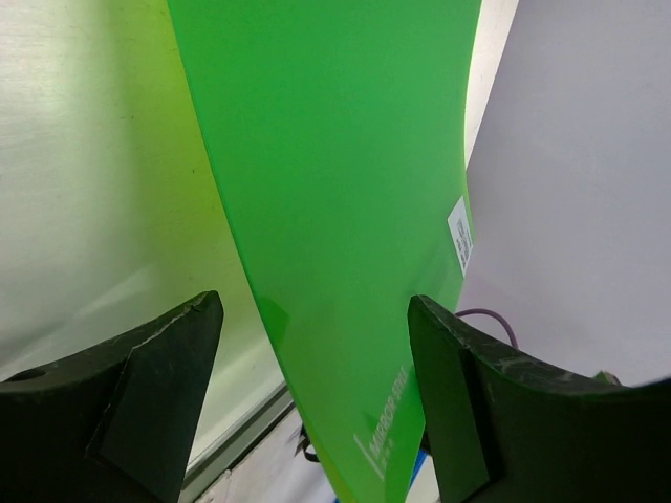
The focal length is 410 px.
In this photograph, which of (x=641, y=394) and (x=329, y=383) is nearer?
(x=641, y=394)

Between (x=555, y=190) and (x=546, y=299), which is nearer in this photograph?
(x=555, y=190)

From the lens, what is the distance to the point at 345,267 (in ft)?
0.540

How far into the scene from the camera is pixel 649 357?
1.772ft

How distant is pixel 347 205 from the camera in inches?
6.75

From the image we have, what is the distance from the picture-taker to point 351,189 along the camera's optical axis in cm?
17.5

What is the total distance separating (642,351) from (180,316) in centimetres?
64.0

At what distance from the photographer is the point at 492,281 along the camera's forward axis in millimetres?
640

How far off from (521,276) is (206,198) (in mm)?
559

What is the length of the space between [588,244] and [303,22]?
1.745 ft

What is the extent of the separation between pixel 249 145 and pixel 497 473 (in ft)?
0.335

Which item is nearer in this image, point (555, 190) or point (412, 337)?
point (412, 337)

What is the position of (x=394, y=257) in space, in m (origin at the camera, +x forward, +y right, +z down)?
(0.208, 0.034, 0.001)

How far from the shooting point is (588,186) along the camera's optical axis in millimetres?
511

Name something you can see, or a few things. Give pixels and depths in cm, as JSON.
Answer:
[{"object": "folder", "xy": [336, 189], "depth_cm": 16.4}]

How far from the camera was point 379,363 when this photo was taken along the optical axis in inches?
7.01

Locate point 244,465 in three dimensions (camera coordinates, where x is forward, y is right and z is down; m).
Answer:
(0.316, -0.064, 0.162)

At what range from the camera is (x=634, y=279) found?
525mm
